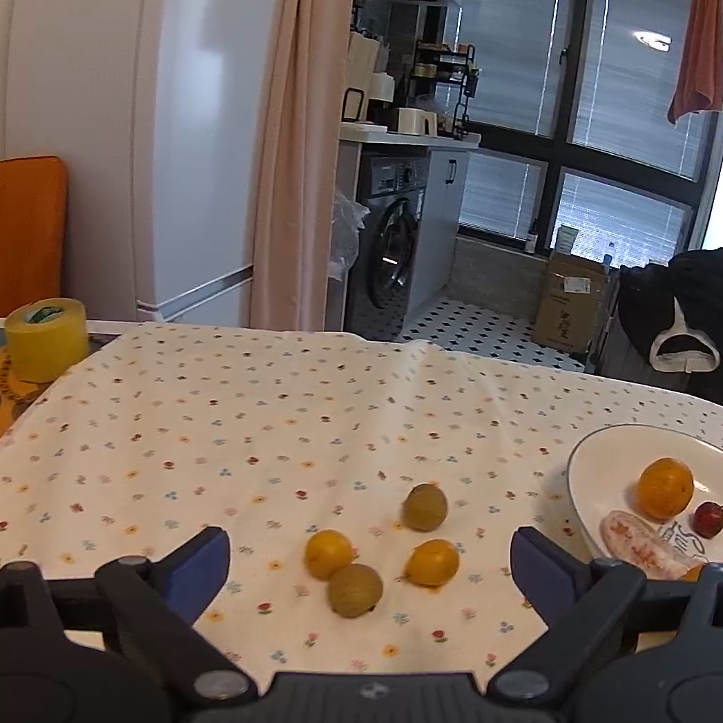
**I'm about to grab the brownish-green round fruit located at (356, 588). How wide is it?**
about 2.8 centimetres

**From the camera's point of view, is the plate located at (610, 460) or the brownish-green round fruit located at (356, 588) farther away?**
the plate

